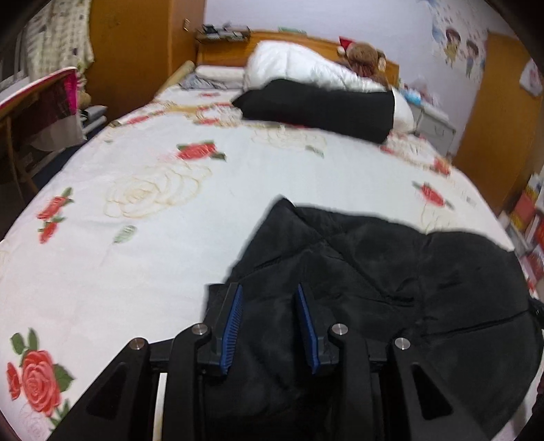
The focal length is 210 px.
<question>Checking: how far is the rose-print bedspread at [132, 162] from my camera right now?
A. 37.4 cm
B. 67.0 cm
C. 11.7 cm
D. 20.9 cm</question>
<answer>A. 37.4 cm</answer>
<question>Checking: how far is the point at [190, 403] from my camera right now?
A. 3.8 cm
B. 1.9 cm
C. 7.7 cm</question>
<answer>A. 3.8 cm</answer>
<question>Checking: how far is the point at [120, 175] from my camera right now?
A. 72.0 cm
B. 154.2 cm
C. 33.6 cm</question>
<answer>C. 33.6 cm</answer>
